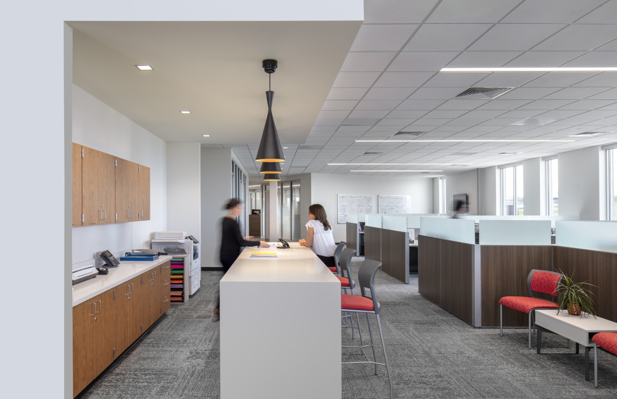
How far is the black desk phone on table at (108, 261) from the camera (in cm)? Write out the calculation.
Edges: (115, 257), (98, 274)
Physical size: about 26.8 cm
Apparent size = sqrt((115 - 98)^2 + (274 - 257)^2) = 24 px
Focal length: about 370 px
Distance from the camera = focal length * physical size / apparent size = 370 * 26.8 / 24 = 413.2 cm
